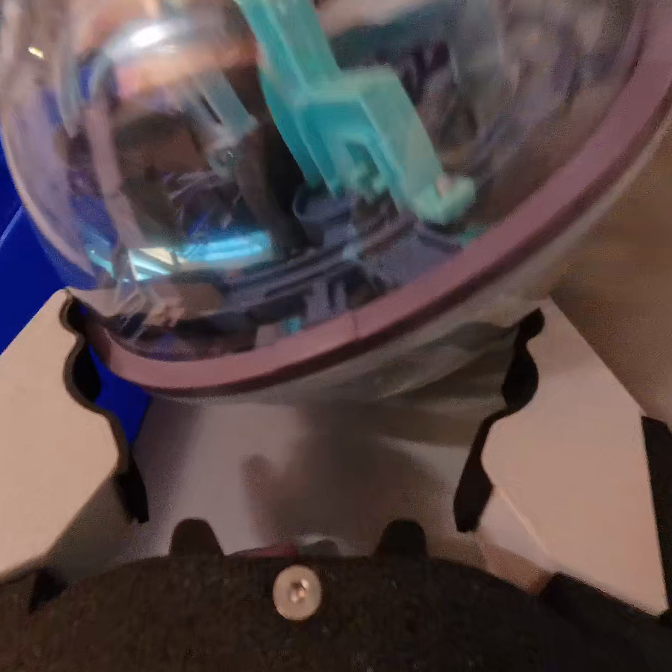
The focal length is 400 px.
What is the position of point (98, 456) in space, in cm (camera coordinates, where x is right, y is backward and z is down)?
(-4.2, -6.9, 2.1)

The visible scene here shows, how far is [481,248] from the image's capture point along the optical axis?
0.209ft

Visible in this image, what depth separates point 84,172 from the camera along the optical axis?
0.080m

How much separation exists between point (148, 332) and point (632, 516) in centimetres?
9.2

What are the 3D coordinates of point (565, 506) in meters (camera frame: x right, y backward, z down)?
(0.036, -0.069, 0.027)

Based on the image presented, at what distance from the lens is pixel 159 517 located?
0.608ft

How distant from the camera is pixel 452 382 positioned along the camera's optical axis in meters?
0.158

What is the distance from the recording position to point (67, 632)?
0.045 metres

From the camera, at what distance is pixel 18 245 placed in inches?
5.74

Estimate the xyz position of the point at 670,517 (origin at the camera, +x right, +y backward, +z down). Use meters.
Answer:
(0.051, -0.069, 0.028)

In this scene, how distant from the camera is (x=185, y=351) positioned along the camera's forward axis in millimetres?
81

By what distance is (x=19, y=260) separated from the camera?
14.7 cm

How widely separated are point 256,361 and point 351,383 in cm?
2.1

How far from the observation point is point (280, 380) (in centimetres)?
7.3

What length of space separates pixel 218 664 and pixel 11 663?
0.074ft
